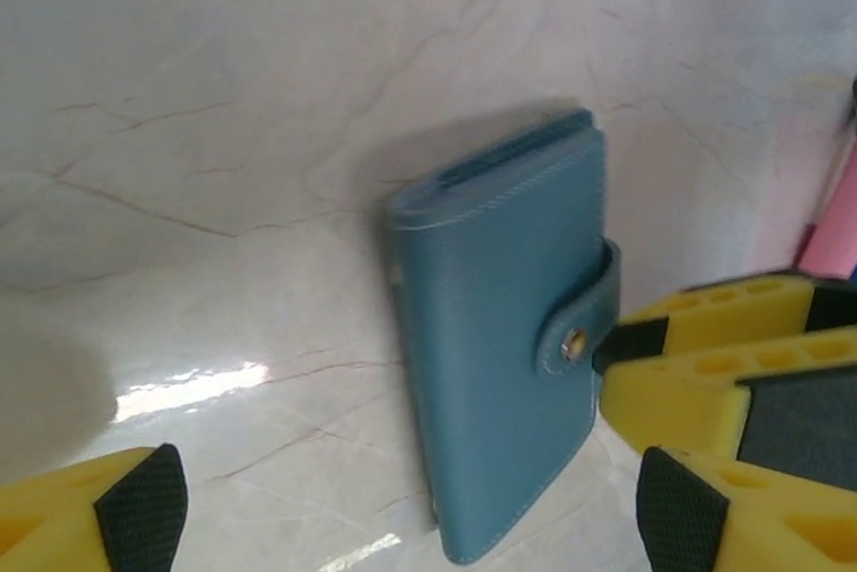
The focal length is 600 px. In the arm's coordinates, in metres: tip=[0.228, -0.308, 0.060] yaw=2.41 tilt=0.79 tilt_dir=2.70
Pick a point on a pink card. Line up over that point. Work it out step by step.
Pink card: pixel (842, 214)
Where the gripper would land: (265, 390)
Offset right in the image ~ 0.361 m
Offset up in the image ~ -0.007 m (measured in the arm's xy plane; from this camera angle, the point appears above the landing spot)
Image right, in the arm's axes = (cos(yaw), sin(yaw)) = (cos(2.41), sin(2.41)) = (-0.744, 0.668)
Image up, in the arm's axes = (-sin(yaw), cos(yaw)) = (-0.668, -0.744)
Move = offset right * image right + offset up * image up = 0.361 * (-0.744, 0.668) + (-0.007) * (-0.668, -0.744) = (-0.264, 0.246) m
Goal = tip + move = (0.228, -0.308) + (-0.264, 0.246) = (-0.036, -0.062) m
Distance to move = sqrt((-0.264)**2 + 0.246**2) = 0.361 m
Lined up before the move (within 0.02 m)? 0.361 >= 0.02, so no
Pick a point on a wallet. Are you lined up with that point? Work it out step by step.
Wallet: pixel (514, 343)
Where the gripper would land: (265, 390)
Offset right in the image ~ 0.059 m
Offset up in the image ~ -0.002 m
Image right, in the arm's axes = (cos(yaw), sin(yaw)) = (cos(2.41), sin(2.41)) = (-0.744, 0.668)
Image up, in the arm's axes = (-sin(yaw), cos(yaw)) = (-0.668, -0.744)
Move = offset right * image right + offset up * image up = 0.059 * (-0.744, 0.668) + (-0.002) * (-0.668, -0.744) = (-0.043, 0.041) m
Goal = tip + move = (0.228, -0.308) + (-0.043, 0.041) = (0.185, -0.267) m
Distance to move = sqrt((-0.043)**2 + 0.041**2) = 0.059 m
Lined up (within 0.02 m)? 0.059 >= 0.02, so no
